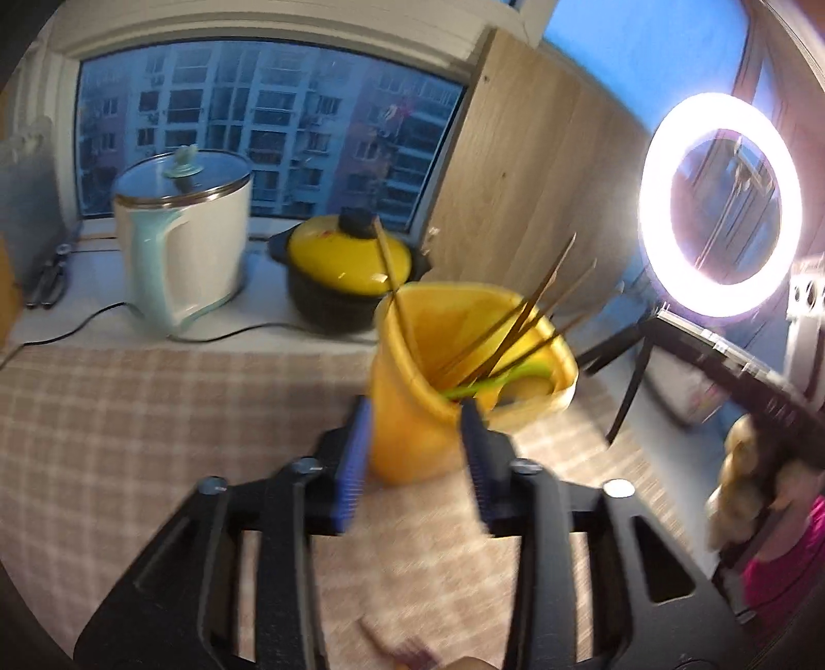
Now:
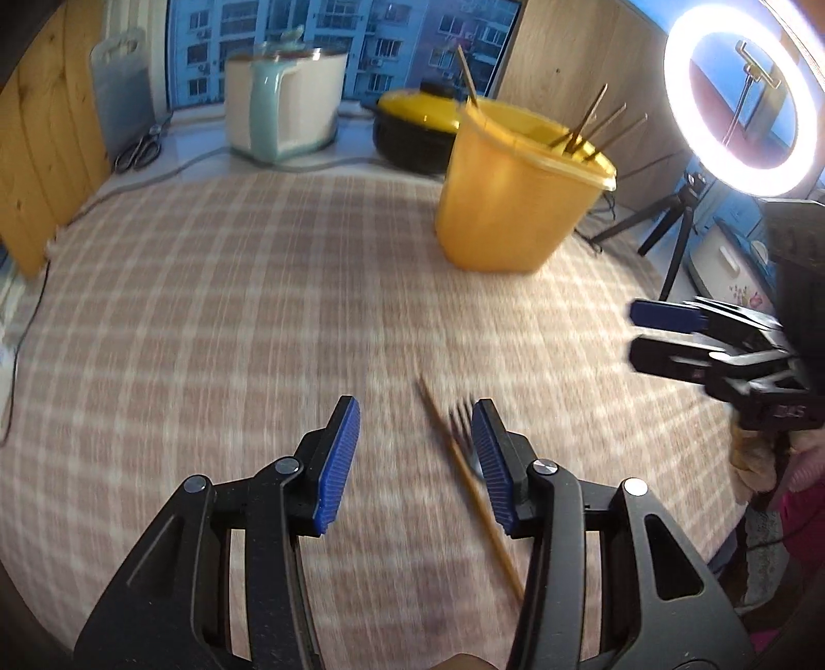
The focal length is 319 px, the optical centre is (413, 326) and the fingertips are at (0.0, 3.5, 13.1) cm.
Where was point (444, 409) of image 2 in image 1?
[389, 639]
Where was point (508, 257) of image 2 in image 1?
[443, 461]
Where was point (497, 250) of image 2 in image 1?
[430, 459]
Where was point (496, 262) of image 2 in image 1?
[429, 471]
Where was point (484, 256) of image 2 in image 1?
[416, 469]
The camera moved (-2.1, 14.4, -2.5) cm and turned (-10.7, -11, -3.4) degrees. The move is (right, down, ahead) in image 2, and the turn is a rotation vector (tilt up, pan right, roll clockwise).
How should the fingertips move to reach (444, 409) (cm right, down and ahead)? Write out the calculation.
Match in image 1: (389, 639)
Lens distortion: too large to triangulate
Depth ≈ 21.8 cm
Right of the camera ≈ 2.2 cm
Down from the camera ≈ 5.8 cm
Offset = (right, down, depth) - fingertips = (2.2, 5.8, 21.8) - (0.0, 3.5, 13.1) = (2.2, 2.3, 8.7) cm
If I closed now, would that point be between the fingertips? no
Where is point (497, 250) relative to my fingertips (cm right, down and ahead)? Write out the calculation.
Match in image 1: (430, 459)
Lens distortion: too large to triangulate
Depth ≈ 28.1 cm
Right of the camera ≈ 7.7 cm
Down from the camera ≈ -7.0 cm
Offset = (right, down, depth) - fingertips = (7.7, -7.0, 28.1) - (0.0, 3.5, 13.1) = (7.7, -10.5, 15.0) cm
If I closed now, would that point be between the fingertips? no
